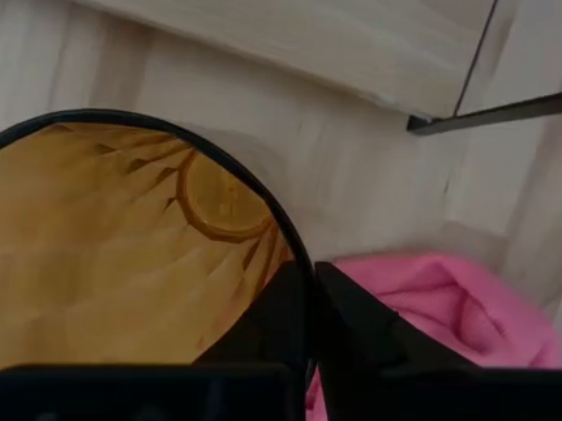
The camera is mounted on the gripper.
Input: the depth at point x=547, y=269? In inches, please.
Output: Its depth is about 10.8 inches.
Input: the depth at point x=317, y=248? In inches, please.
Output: Its depth is about 10.5 inches.
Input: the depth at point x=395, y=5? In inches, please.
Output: Its depth is about 8.3 inches.
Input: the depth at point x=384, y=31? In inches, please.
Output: Its depth is about 8.4 inches.
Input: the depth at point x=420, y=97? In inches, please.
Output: Its depth is about 8.5 inches.
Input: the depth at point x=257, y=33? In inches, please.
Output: Its depth is about 8.2 inches.
